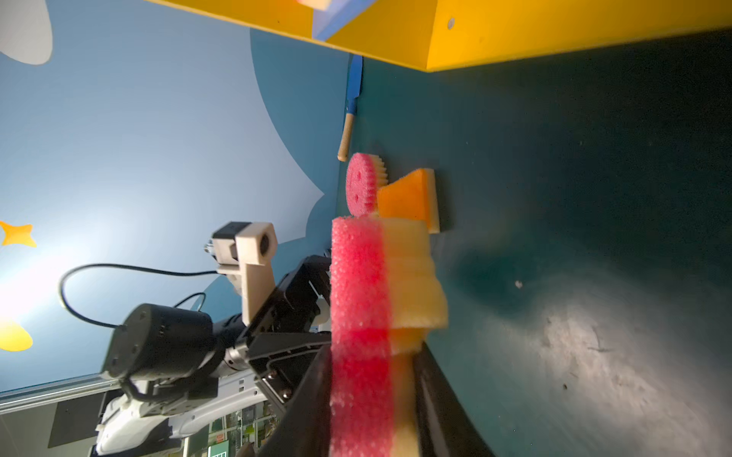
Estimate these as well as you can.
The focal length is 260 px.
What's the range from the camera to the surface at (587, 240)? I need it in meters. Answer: Approximately 0.166 m.
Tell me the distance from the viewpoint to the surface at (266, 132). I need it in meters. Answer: 0.608 m, roughly.
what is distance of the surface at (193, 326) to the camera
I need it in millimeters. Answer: 246 mm or so.
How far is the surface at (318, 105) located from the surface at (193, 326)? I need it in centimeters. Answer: Roughly 51.7 cm in a straight line.
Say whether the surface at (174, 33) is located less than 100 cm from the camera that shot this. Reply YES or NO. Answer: YES
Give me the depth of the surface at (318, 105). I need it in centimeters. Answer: The surface at (318, 105) sits about 62.9 cm away.
